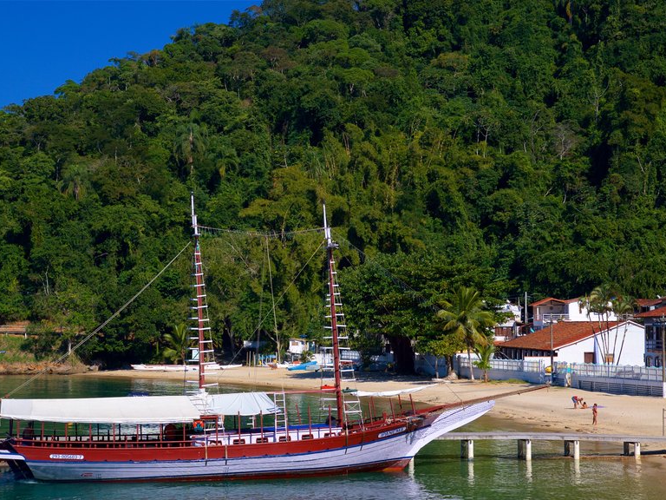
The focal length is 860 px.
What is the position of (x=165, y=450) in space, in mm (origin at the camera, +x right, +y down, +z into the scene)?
(-7748, 9272, 39500)

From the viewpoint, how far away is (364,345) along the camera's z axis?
78.5m

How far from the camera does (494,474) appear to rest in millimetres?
39855

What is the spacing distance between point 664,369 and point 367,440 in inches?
958

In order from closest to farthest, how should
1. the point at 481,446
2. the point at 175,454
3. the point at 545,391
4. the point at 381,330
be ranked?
the point at 175,454
the point at 481,446
the point at 545,391
the point at 381,330

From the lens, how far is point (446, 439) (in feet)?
160

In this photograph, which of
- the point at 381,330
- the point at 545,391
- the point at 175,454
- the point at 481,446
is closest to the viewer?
the point at 175,454

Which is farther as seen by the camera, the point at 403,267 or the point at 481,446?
the point at 403,267

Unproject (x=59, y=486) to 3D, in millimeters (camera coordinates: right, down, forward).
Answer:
(-12742, 11009, 39738)

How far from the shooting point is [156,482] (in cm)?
4015

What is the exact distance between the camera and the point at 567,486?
121 feet

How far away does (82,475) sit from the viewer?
132ft

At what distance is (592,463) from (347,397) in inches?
1092

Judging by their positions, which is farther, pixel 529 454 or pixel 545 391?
pixel 545 391

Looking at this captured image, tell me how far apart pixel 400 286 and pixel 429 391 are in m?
10.5

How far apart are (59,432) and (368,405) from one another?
2324cm

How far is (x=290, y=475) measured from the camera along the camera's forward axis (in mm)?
40154

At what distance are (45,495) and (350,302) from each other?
4486cm

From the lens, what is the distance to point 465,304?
229ft

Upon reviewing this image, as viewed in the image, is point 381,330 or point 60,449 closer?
point 60,449

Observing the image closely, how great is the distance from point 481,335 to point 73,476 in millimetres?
38402

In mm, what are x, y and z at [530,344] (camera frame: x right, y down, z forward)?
(17509, 8358, 76639)

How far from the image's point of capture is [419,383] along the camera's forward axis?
237 feet
